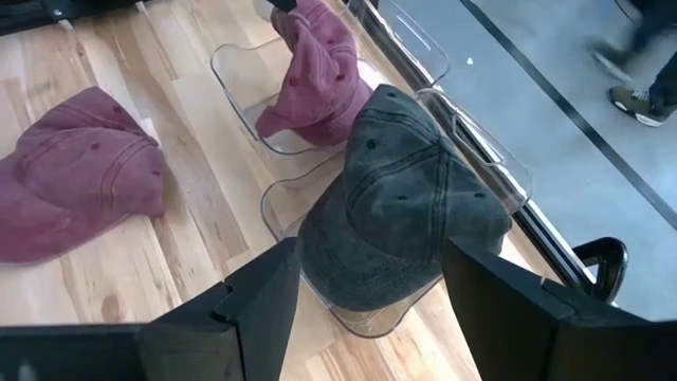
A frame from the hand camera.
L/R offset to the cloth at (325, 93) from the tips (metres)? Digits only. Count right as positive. -0.030
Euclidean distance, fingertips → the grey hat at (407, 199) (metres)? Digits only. 0.198
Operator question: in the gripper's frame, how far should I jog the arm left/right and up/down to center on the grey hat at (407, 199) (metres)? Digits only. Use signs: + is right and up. [0.044, -0.057]
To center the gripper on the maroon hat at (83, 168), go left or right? left
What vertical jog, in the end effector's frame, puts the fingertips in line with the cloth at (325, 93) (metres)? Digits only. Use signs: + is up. 0.028
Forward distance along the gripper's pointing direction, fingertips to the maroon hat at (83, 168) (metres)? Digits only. 0.238
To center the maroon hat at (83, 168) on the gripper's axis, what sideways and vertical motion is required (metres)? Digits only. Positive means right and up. [-0.281, -0.045]
